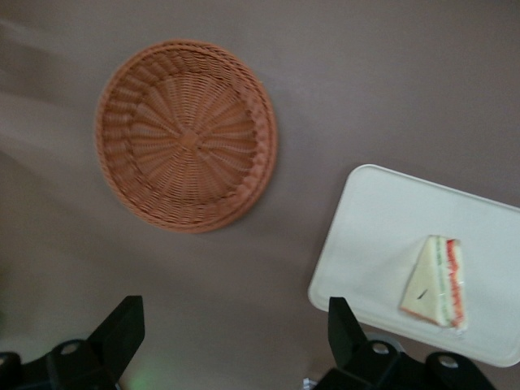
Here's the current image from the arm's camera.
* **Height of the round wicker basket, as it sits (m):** 0.060
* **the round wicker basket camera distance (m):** 0.522
